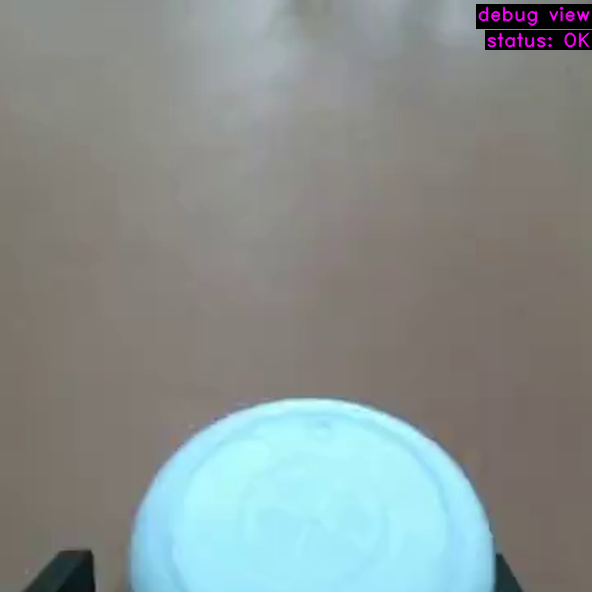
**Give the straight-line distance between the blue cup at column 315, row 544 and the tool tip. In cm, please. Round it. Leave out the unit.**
6

